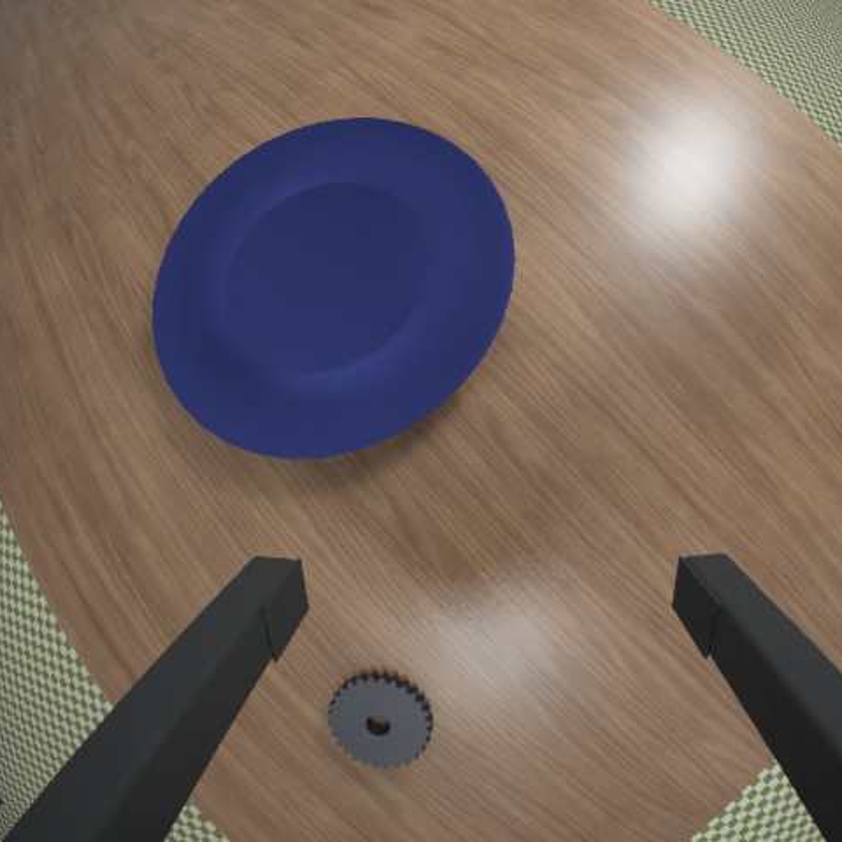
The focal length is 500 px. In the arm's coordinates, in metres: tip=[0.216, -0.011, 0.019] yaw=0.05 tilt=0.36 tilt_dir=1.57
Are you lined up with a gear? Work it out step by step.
Gear: at (374, 737)
Spot straight below the gripper: (485, 551)
Gap right in the picture: about -0.053 m
Gap up in the picture: about -0.090 m
Picture right, in the arm's axes = (cos(yaw), sin(yaw)) = (cos(0.05), sin(0.05)) = (0.999, 0.050)
Picture up, in the arm's axes = (-sin(yaw), cos(yaw)) = (-0.050, 0.999)
Move = gap right * picture right + gap up * picture up = -0.053 * (0.999, 0.050) + (-0.090) * (-0.050, 0.999) = (-0.048, -0.093) m
Goal = tip + move = (0.216, -0.011) + (-0.048, -0.093) = (0.168, -0.104) m
Length of the move = sqrt((-0.048)^2 + (-0.093)^2) = 0.105 m
Lined up (within 0.02 m)? 0.105 >= 0.02, so no
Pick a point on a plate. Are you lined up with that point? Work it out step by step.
Plate: at (332, 288)
Spot straight below the gripper: (485, 551)
Gap right in the picture: about -0.078 m
Gap up in the picture: about 0.129 m
Picture right, in the arm's axes = (cos(yaw), sin(yaw)) = (cos(0.05), sin(0.05)) = (0.999, 0.050)
Picture up, in the arm's axes = (-sin(yaw), cos(yaw)) = (-0.050, 0.999)
Move = gap right * picture right + gap up * picture up = -0.078 * (0.999, 0.050) + 0.129 * (-0.050, 0.999) = (-0.084, 0.125) m
Goal = tip + move = (0.216, -0.011) + (-0.084, 0.125) = (0.132, 0.114) m
Length of the move = sqrt((-0.084)^2 + 0.125^2) = 0.151 m
Lined up (within 0.02 m)? 0.151 >= 0.02, so no
